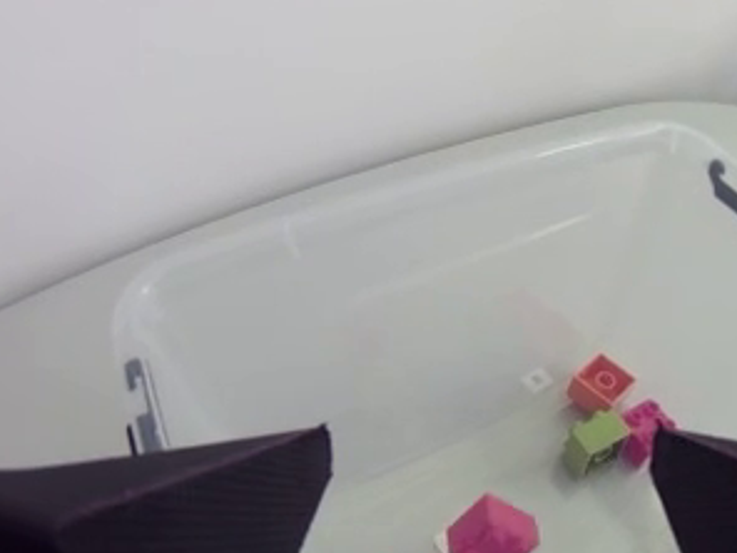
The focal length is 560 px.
Query: Estimate how far from the lens point x=516, y=424 is. In inches, please.
Result: 13.1 inches
Query: Relative to the camera, is point x=446, y=220 nearer than point x=541, y=68? Yes or no?
Result: yes
Query: Who is nearer to the camera, point x=720, y=544 or point x=441, y=526?
Result: point x=720, y=544
Query: I'd like to know which is nearer the camera: point x=516, y=242 or point x=130, y=26.
Result: point x=516, y=242
